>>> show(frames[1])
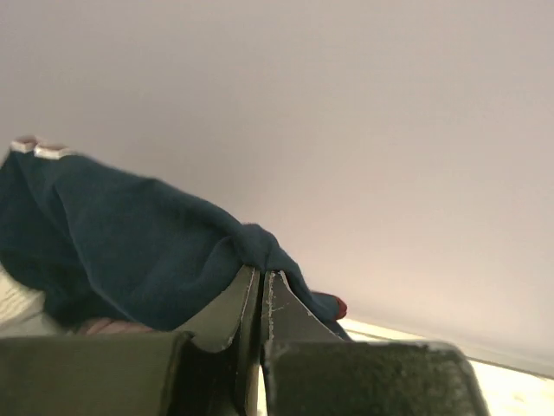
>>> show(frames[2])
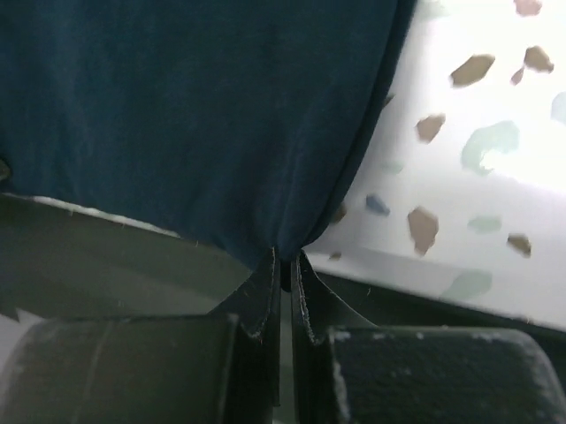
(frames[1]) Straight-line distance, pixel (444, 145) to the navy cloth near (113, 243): 353 millimetres.
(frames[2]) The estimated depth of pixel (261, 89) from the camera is 149 millimetres.
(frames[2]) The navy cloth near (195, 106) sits 163 millimetres from the camera.
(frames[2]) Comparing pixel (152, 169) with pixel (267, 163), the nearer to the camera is pixel (267, 163).
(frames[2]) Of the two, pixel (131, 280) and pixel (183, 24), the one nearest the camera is pixel (183, 24).
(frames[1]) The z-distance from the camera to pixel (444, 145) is 378 millimetres.
